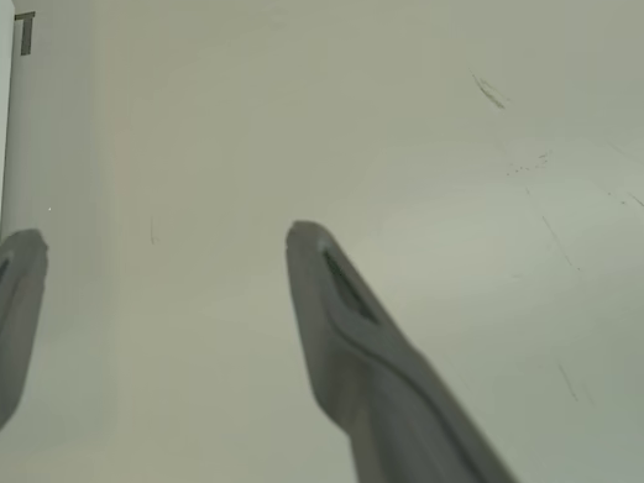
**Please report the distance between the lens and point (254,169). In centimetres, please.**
54.9

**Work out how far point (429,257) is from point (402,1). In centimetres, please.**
32.0

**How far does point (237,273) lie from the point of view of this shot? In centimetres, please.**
49.3

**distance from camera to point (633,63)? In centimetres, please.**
63.0

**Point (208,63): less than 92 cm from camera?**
Yes.

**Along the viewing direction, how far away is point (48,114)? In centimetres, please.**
58.1

